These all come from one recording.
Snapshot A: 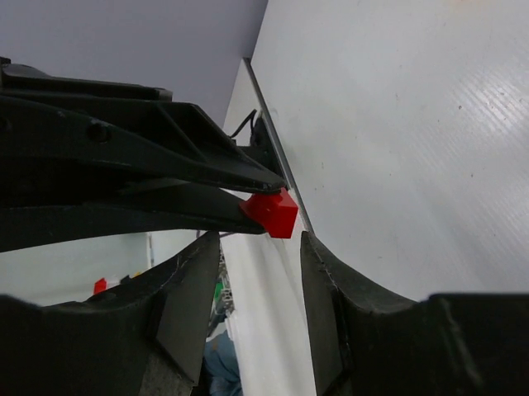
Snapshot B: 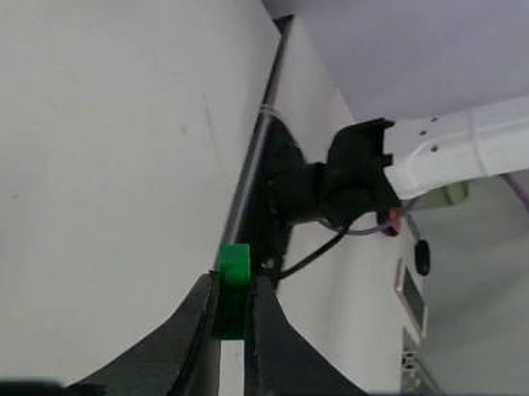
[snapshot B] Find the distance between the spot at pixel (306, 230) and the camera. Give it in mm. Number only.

702

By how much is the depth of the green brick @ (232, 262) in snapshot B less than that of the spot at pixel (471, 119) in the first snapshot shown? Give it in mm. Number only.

122

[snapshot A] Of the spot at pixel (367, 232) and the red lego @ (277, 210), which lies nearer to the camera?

red lego @ (277, 210)

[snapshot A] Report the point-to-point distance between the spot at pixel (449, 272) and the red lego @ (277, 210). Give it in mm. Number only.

222

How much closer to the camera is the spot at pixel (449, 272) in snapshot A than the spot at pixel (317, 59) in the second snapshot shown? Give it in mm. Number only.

518

